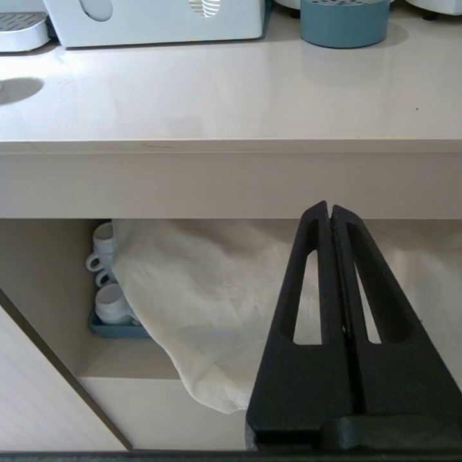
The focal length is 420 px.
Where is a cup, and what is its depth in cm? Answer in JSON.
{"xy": [115, 313], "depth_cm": 77.0}
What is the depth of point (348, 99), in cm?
44.0
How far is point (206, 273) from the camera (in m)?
0.710
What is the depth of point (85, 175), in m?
0.428
